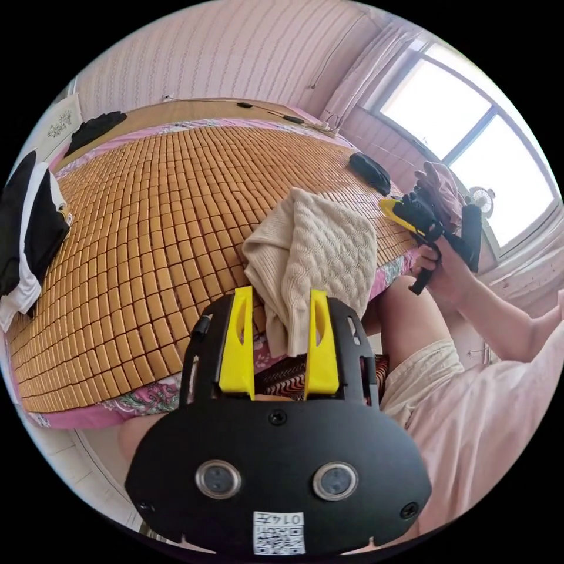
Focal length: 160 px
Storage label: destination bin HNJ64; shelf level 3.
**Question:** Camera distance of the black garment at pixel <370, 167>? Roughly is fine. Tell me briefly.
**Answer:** Around 0.68 m.

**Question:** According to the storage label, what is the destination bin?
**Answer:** The destination bin is HNJ64.

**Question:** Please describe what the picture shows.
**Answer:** A fisheye view shows a gripper in front of a knitted item on a bed covered with a tiled mat, with other clothing on the bed and a person at the right holding another gripper device near a window.

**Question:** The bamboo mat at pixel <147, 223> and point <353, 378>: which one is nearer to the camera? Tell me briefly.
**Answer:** Going with point <353, 378>.

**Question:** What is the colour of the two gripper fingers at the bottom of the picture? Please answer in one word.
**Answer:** Yellow

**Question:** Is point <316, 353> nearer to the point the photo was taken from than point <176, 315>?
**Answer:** Yep.

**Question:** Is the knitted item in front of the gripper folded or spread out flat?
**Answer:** The knitted item is folded.

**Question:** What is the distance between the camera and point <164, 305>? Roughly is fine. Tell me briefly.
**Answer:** The depth is 0.23 m.

